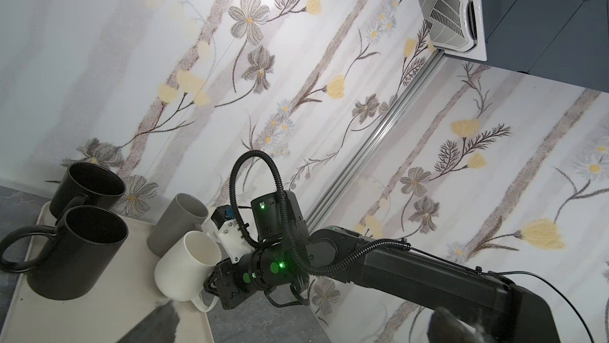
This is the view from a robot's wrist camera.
Q1. Should the end effector go left or right so it's aligned with the black mug at 64,261?
A1. left

Q2. Going by the picture from the wrist, should the gripper shift up or shift down to point at the beige tray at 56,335?
A2. down

Q3. If we only count the gripper's forward direction, how far is the black mug at 64,261 from the fingertips? Use millimeters. Just the number.
A3. 191

Q4. Can you tell how far the beige tray is from the camera? Use millimeters. Just the number.
A4. 316

Q5. I need to center on the white mug at 185,266. Shift left or right?
A5. left

Q6. Is the beige tray to your left, gripper-wise? (Y/N)
A6. Y.

Q7. Robot self-check: advance 600 mm in gripper direction; still short of the white mug at 185,266? (Y/N)
A7. N.

